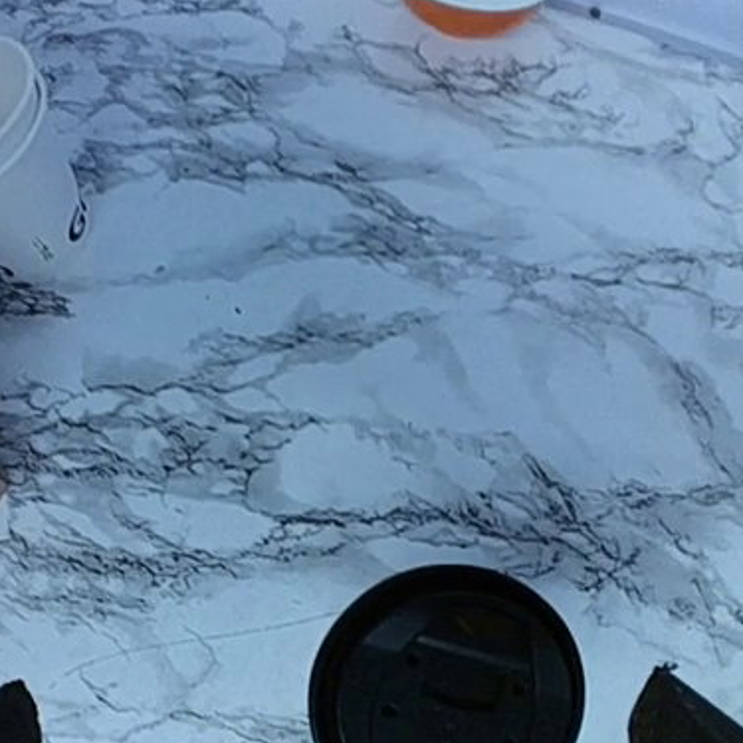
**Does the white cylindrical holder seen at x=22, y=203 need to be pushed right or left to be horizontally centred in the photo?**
Right

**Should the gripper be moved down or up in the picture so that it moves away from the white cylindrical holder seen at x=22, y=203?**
Down

